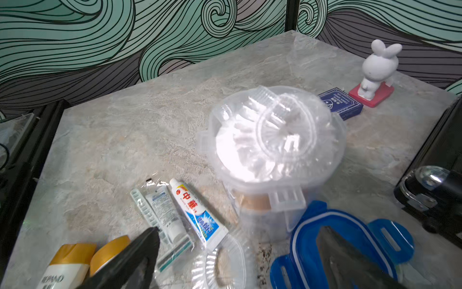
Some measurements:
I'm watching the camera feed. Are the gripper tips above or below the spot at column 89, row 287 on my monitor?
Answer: Above.
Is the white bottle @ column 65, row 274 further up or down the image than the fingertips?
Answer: Down.
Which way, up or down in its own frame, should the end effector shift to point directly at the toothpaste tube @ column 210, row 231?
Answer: Down.
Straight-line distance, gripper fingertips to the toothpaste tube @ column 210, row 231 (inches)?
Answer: Approximately 4.2 in.
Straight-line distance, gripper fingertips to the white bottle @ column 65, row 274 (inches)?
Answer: Approximately 8.3 in.
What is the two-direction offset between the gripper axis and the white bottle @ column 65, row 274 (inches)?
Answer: 7.1 in to the left, 4.1 in down.
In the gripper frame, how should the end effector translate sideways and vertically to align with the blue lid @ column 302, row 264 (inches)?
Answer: 2.5 in to the right, 3.2 in down.
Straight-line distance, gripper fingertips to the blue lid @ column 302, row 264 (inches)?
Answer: Approximately 4.3 in.
